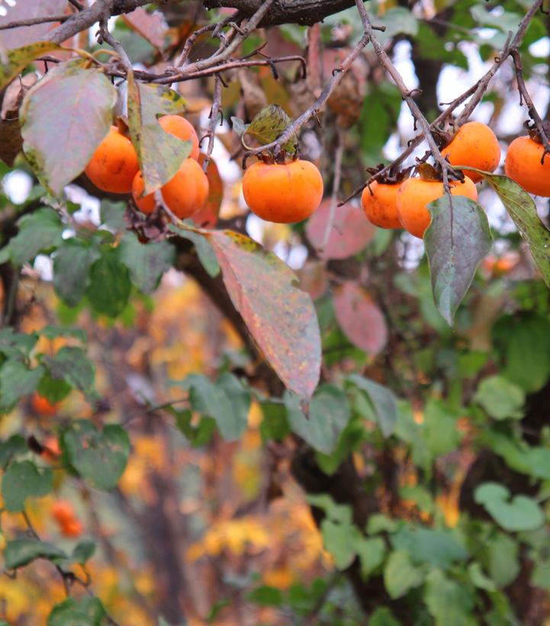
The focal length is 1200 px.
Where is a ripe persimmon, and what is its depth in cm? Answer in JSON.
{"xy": [422, 197], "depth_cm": 98.1}
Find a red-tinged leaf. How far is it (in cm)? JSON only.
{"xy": [271, 309], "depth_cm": 91.5}
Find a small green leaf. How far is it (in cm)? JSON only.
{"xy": [455, 248], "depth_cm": 94.2}
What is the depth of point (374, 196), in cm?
107.9
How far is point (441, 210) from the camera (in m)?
0.944
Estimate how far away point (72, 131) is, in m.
0.873
